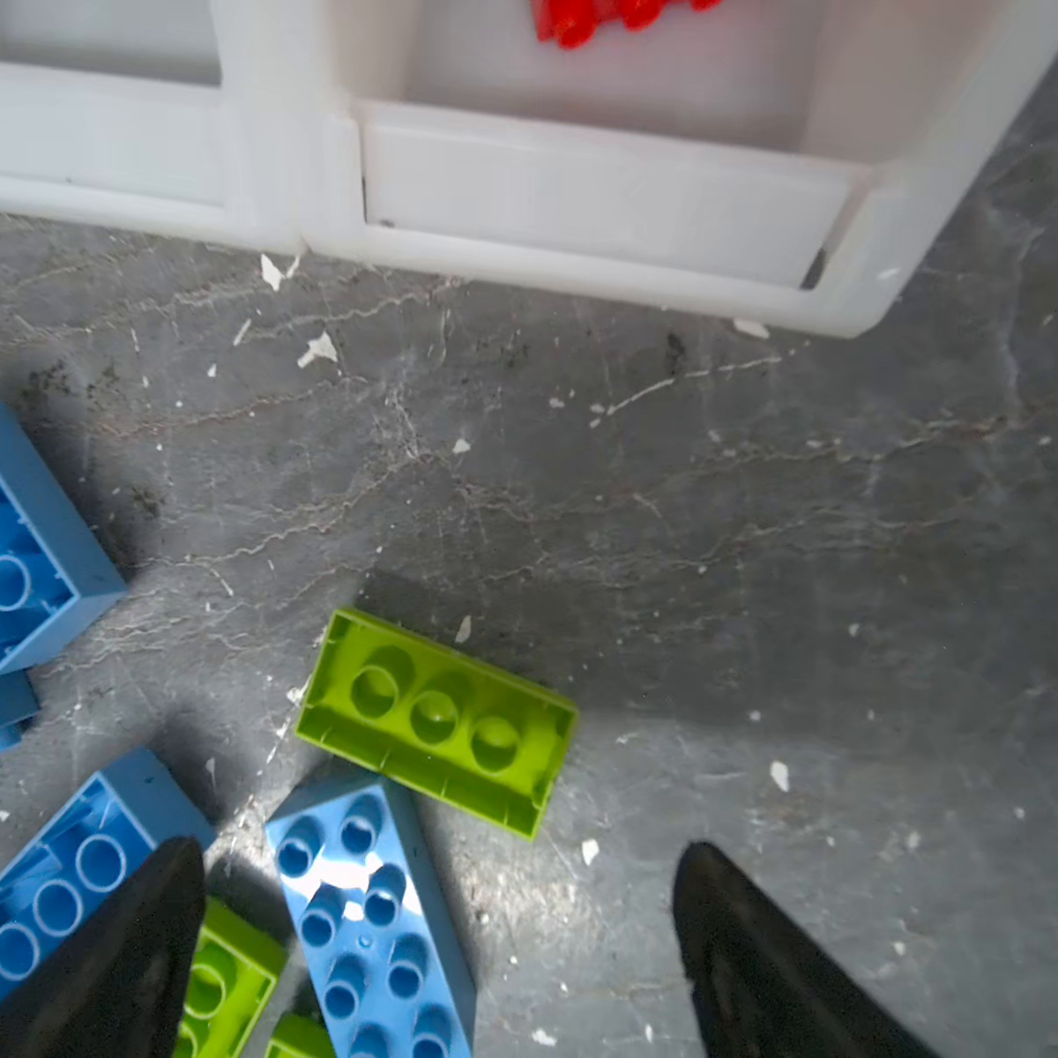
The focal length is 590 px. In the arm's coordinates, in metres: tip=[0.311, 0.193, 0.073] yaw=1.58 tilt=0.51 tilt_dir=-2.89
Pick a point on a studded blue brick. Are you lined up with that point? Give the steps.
Studded blue brick: pixel (128, 809)
Where the gripper would land: (463, 753)
Gap right in the picture: about -0.080 m
Gap up in the picture: about -0.011 m
Picture right, in the arm's axes = (cos(yaw), sin(yaw)) = (cos(1.58), sin(1.58)) = (-0.009, 1.000)
Picture up, in the arm's axes = (-sin(yaw), cos(yaw)) = (-1.000, -0.009)
Move = gap right * picture right + gap up * picture up = -0.080 * (-0.009, 1.000) + (-0.011) * (-1.000, -0.009) = (0.012, -0.080) m
New position = tip + move = (0.311, 0.193) + (0.012, -0.080) = (0.323, 0.113) m
Length of the move = sqrt(0.012^2 + (-0.080)^2) = 0.081 m
Lined up (within 0.02 m)? 0.081 >= 0.02, so no
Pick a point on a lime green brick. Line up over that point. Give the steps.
Lime green brick: pixel (416, 711)
Where the gripper would land: (463, 753)
Gap right in the picture: about -0.012 m
Gap up in the picture: about 0.009 m
Picture right, in the arm's axes = (cos(yaw), sin(yaw)) = (cos(1.58), sin(1.58)) = (-0.009, 1.000)
Picture up, in the arm's axes = (-sin(yaw), cos(yaw)) = (-1.000, -0.009)
Move = gap right * picture right + gap up * picture up = -0.012 * (-0.009, 1.000) + 0.009 * (-1.000, -0.009) = (-0.009, -0.012) m
New position = tip + move = (0.311, 0.193) + (-0.009, -0.012) = (0.302, 0.181) m
Length of the move = sqrt((-0.009)^2 + (-0.012)^2) = 0.015 m
Lined up to begin with (within 0.02 m)? 0.015 < 0.02, so yes
